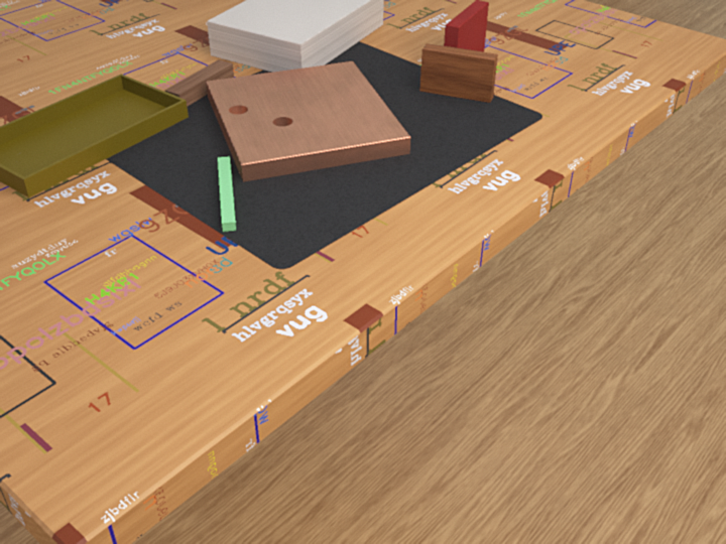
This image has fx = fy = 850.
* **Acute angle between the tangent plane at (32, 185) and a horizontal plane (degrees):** 90 deg
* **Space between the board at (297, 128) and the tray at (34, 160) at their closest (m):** 0.024 meters
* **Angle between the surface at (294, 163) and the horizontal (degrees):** 90 deg
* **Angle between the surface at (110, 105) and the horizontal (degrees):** 0 deg
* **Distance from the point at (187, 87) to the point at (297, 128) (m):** 0.135 meters
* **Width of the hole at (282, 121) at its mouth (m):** 0.018 meters
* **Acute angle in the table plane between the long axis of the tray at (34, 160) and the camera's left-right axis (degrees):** 52 deg
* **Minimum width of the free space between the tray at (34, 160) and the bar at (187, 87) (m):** 0.004 meters
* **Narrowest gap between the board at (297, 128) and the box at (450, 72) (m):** 0.051 meters
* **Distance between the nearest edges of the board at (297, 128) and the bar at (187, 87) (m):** 0.004 meters
